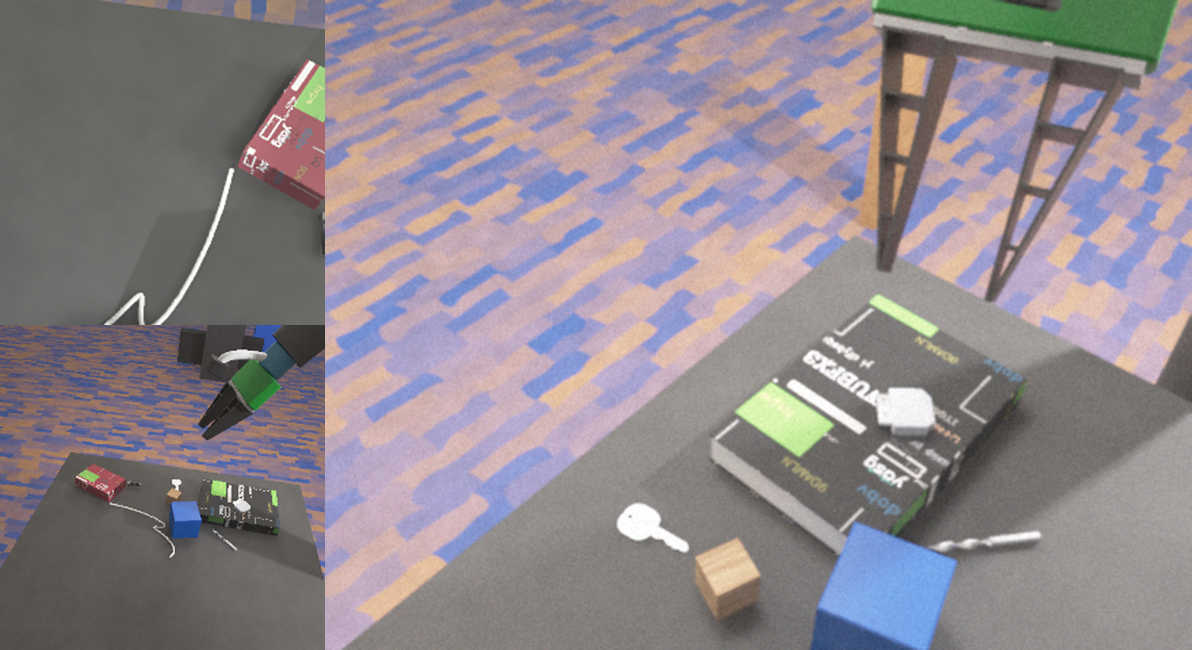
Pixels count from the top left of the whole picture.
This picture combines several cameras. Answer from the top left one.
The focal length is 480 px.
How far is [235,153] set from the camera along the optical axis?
1.465 ft

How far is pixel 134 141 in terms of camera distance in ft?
1.480

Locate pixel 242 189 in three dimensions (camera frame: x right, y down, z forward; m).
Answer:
(0.070, 0.024, 0.430)

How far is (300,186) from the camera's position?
0.404 m

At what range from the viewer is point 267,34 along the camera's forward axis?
51.1 centimetres

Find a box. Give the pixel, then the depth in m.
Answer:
(311,134), 0.422 m

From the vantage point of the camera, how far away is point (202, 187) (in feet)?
1.410

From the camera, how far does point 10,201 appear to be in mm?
421

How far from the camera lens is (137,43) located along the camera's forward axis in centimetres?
50.4

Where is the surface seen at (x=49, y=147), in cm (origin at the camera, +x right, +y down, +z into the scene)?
(-10.6, -1.4, 44.7)

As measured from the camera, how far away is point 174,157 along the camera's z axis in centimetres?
44.4
